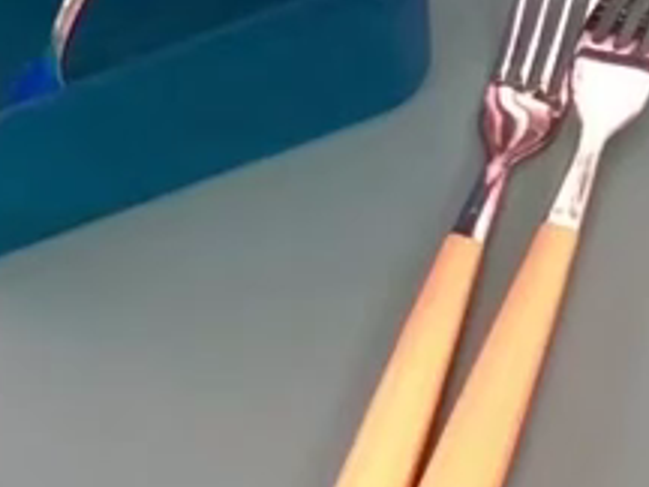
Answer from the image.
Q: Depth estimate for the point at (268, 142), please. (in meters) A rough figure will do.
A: 0.28 meters
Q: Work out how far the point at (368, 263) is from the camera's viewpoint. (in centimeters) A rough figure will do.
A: 27 centimeters
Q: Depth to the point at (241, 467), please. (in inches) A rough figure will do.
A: 10 inches
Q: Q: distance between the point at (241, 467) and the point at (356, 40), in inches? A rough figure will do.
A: 4 inches
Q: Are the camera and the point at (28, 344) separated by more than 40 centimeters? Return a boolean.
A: False
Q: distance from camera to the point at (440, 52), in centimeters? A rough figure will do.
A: 29 centimeters
